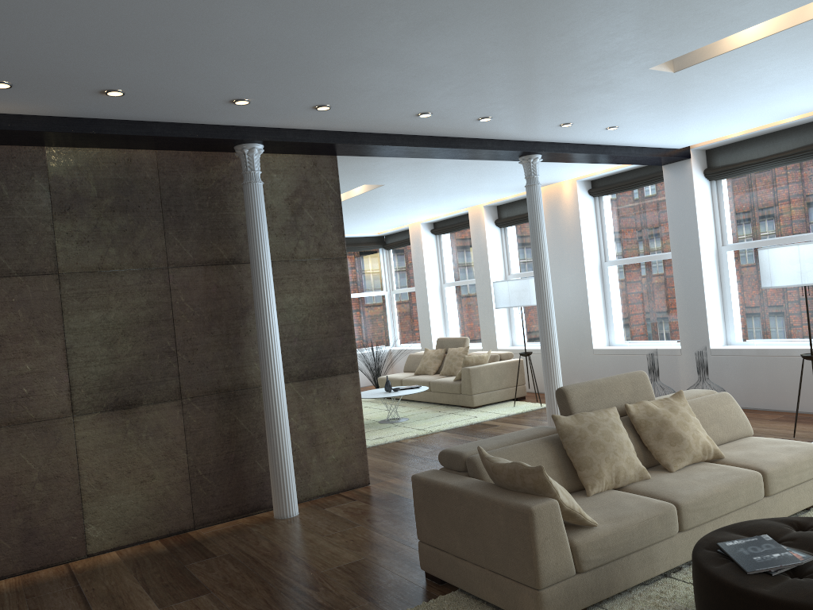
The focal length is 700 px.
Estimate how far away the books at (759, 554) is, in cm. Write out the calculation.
Endpoints: (726, 554), (812, 554)
Actual span ≈ 35.8 cm
Apparent span = 812 - 726 = 86 px
Distance = focal length × actual span / apparent span = 700 × 35.8 / 86 = 291.4 cm
